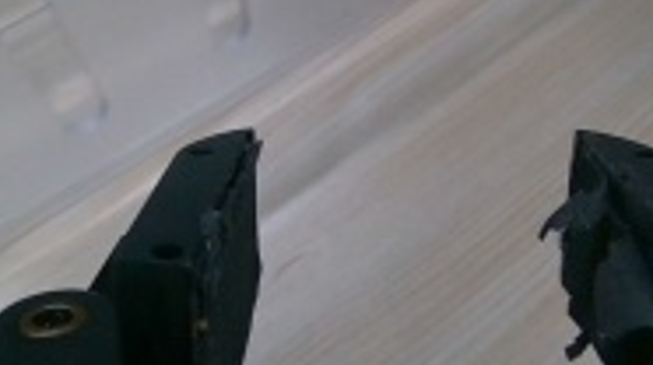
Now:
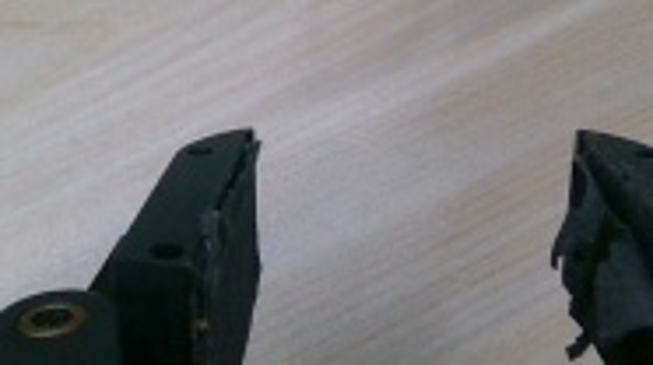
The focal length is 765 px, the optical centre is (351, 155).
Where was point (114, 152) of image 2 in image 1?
out of view
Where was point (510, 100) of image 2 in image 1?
hidden
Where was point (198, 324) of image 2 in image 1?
on the gripper
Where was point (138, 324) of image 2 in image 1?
on the gripper
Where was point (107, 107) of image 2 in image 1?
out of view
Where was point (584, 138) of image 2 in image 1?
on the gripper
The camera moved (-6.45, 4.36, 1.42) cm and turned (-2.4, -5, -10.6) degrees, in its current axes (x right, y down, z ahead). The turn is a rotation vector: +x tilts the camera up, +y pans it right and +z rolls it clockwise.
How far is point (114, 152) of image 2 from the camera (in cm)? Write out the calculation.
Same point in image 1: out of view, so can't triangulate
Depth by eye ~ 15.3 cm
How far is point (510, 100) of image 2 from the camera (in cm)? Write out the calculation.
Same point in image 1: hidden, so can't triangulate
Depth by eye ~ 16.4 cm
